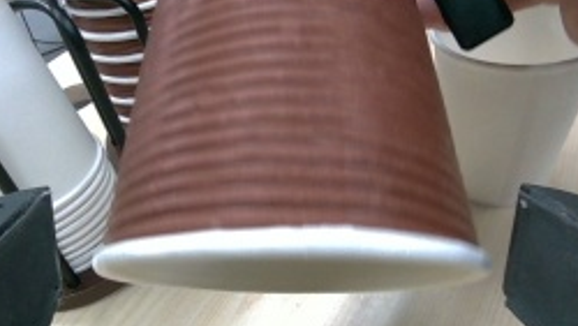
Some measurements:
**Which object lies further away from the lens, the point at (560,267) or the point at (70,190)?**
The point at (70,190) is more distant.

**I want the one farther from the camera, the point at (350,93) or the point at (525,70).**
The point at (525,70) is the farther one.

**How far back from the lens is the point at (551,75)?**
That's 20.3 centimeters.

**What's the camera's distance to the point at (47,239)?**
About 8.4 centimeters.

**For this image, determine the depth of the point at (336,190).**
Around 8.2 centimeters.

